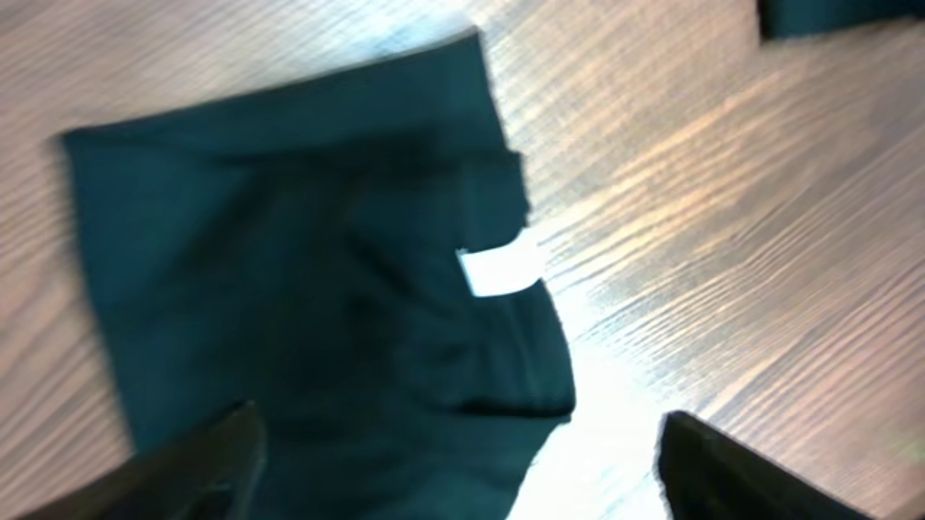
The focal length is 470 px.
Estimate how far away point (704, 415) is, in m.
0.31
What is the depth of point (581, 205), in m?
0.26
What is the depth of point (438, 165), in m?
0.22
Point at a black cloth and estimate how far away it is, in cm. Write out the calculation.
Location: (281, 207)
Edges: (112, 366), (466, 281)
Size in pixels = √((466 - 112)² + (366 - 281)²) = 364 px
Real size ≈ 16.3 cm
Distance from the camera = focal length · real size / size in pixels = 470 · 16.3 / 364 = 21.0 cm
